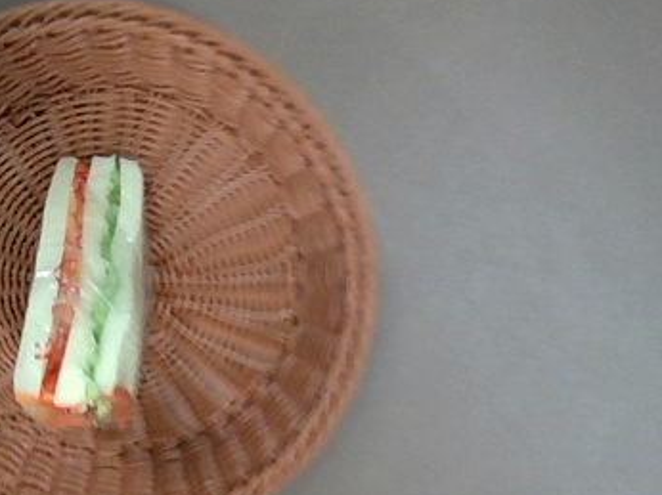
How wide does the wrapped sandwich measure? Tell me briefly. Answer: 0.054 m
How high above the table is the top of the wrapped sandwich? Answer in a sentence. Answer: Its top is 0.130 m up.
